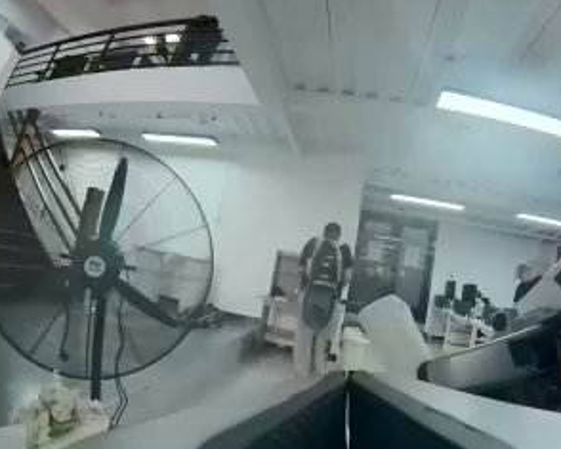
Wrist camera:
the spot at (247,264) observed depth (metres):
3.9
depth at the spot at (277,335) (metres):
3.6
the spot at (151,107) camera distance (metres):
3.5
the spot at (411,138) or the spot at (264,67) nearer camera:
spot at (264,67)
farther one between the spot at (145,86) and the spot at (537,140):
spot at (145,86)
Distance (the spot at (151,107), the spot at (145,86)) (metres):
0.3
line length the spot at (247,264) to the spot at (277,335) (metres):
1.0
